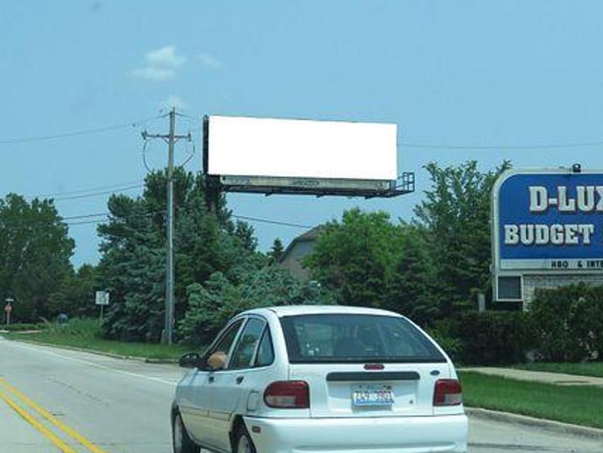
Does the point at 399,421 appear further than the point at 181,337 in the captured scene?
No

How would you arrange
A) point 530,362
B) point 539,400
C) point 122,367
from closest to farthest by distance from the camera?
point 539,400 → point 530,362 → point 122,367

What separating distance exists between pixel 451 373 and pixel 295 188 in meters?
50.6

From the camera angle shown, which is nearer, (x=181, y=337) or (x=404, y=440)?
(x=404, y=440)

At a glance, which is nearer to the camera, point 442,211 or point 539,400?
point 539,400

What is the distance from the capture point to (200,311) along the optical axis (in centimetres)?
4277

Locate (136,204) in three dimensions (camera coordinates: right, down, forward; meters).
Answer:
(-9.41, -1.23, 61.71)

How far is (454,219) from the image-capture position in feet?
202

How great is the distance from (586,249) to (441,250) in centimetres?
1752

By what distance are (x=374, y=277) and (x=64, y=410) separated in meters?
37.5

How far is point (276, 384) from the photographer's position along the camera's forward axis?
29.4 feet

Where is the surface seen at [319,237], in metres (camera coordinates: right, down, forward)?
(1.10, 0.65, 64.76)

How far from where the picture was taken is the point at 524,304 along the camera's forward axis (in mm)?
31090

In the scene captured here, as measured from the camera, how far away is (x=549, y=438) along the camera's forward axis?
1455 cm

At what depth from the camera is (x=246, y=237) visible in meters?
63.6

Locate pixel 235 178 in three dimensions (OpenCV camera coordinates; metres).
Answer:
(-3.64, -2.64, 59.21)

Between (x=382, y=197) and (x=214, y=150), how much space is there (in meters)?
11.2

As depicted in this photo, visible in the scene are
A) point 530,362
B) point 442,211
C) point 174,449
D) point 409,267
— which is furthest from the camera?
point 442,211

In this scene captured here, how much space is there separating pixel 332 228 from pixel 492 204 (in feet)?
108

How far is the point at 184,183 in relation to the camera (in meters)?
71.4

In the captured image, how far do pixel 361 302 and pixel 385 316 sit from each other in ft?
143

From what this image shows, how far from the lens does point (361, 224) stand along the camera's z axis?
207ft

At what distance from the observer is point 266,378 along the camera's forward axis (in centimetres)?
912
